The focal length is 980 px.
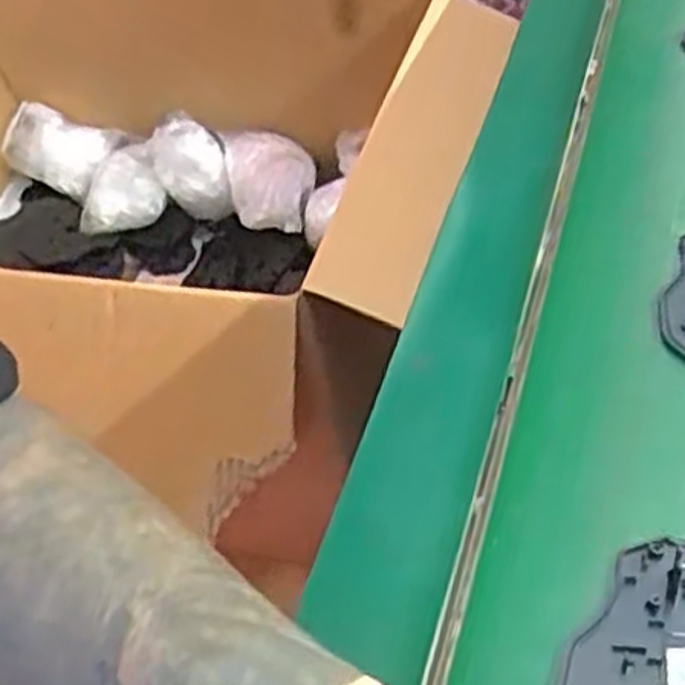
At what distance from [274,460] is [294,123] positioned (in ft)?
1.657

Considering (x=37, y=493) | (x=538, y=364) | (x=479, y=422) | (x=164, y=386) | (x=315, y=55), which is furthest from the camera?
(x=315, y=55)

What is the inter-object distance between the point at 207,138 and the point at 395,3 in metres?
0.250

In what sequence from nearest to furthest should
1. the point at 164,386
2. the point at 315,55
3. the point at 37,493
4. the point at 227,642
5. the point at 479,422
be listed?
the point at 227,642
the point at 37,493
the point at 479,422
the point at 164,386
the point at 315,55

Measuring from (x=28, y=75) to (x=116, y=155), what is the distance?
177mm

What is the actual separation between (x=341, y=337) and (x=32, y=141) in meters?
0.617

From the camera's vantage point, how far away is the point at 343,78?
977mm

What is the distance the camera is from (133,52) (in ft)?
3.467

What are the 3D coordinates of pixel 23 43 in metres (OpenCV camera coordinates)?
(-0.342, -0.324, 1.103)

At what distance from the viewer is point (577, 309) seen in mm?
459

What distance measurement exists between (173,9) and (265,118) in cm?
15.2

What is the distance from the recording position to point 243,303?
629 mm

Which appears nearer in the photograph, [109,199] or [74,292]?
[74,292]

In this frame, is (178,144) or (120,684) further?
(178,144)

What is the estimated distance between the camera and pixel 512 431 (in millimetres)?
417

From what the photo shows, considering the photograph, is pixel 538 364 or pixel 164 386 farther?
pixel 164 386

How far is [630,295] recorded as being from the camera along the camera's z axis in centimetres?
44.8

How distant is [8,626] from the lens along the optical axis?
0.314 m

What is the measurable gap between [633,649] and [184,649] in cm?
14.9

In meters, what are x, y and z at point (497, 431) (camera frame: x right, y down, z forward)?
(0.066, 0.038, 0.409)

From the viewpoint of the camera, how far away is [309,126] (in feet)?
3.426

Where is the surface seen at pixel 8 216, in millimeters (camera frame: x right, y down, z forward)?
(-371, -142, 1145)

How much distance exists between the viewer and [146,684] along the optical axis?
274 millimetres
